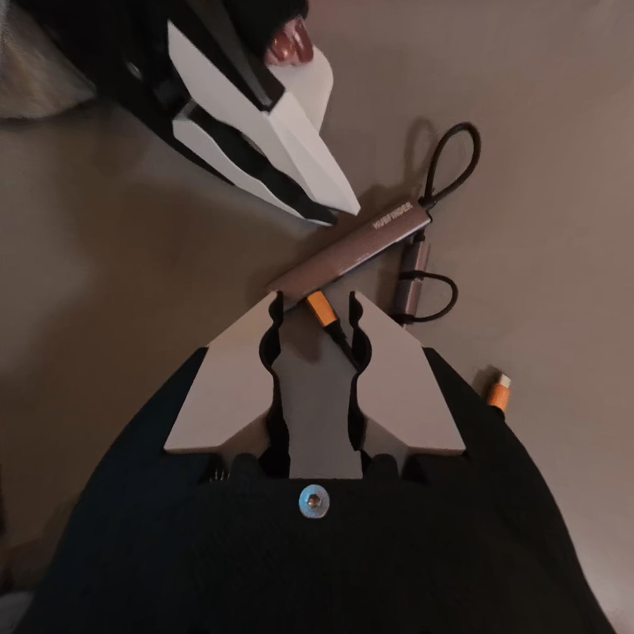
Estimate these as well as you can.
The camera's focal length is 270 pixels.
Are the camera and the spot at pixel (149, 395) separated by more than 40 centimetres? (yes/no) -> no
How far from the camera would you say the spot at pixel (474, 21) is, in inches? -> Estimated at 7.4 inches.
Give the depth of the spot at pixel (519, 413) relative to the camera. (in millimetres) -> Its depth is about 159 millimetres.
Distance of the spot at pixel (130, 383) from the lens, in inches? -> It's about 6.5 inches away.
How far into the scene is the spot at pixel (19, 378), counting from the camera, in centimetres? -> It's roughly 16.6 centimetres from the lens.
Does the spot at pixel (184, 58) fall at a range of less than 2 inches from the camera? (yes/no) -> no
